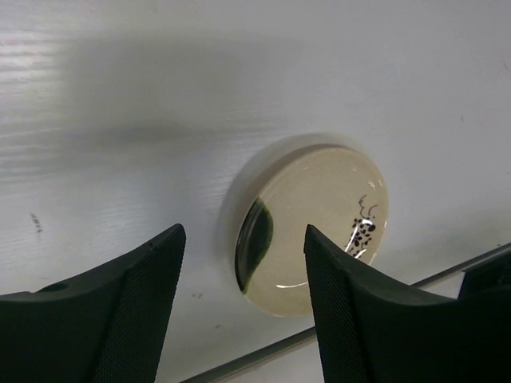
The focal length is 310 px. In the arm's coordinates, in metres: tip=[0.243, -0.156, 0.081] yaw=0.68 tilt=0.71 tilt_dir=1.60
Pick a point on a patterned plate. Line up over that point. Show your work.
Patterned plate: at (332, 189)
Going straight down, the gripper lands at: (196, 187)
Gap right in the picture ≈ 0.116 m
Gap up in the picture ≈ -0.018 m
Picture right, in the arm's axes = (cos(yaw), sin(yaw)) = (cos(0.68), sin(0.68)) = (0.778, 0.629)
Picture up, in the arm's axes = (-sin(yaw), cos(yaw)) = (-0.629, 0.778)
Move = gap right · picture right + gap up · picture up = 0.116 · (0.778, 0.629) + (-0.018) · (-0.629, 0.778) = (0.102, 0.059) m
New position = tip + move = (0.243, -0.156) + (0.102, 0.059) = (0.345, -0.097) m
Distance to move = √(0.102² + 0.059²) = 0.118 m
Lined up before the move (within 0.02 m)? 0.118 ≥ 0.02, so no
